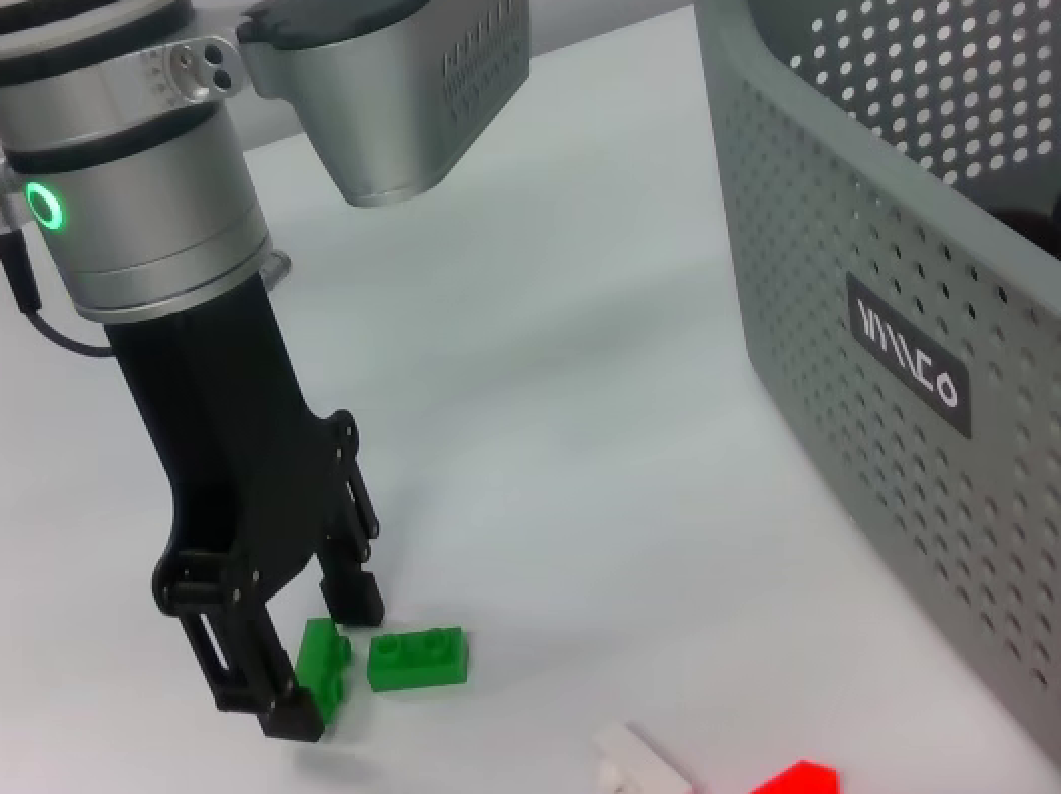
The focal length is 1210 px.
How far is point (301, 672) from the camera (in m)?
0.390
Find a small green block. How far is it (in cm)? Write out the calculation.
Pixel: (408, 660)
Endpoints: (368, 663), (468, 654)
Size in pixels = sqrt((468 - 368)**2 + (663 - 654)**2) = 100 px
Physical size ~ 3.3 cm
Distance = focal length * physical size / size in pixels = 1210 * 3.3 / 100 = 39.9 cm
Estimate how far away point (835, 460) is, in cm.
38.9
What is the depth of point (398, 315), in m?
0.575
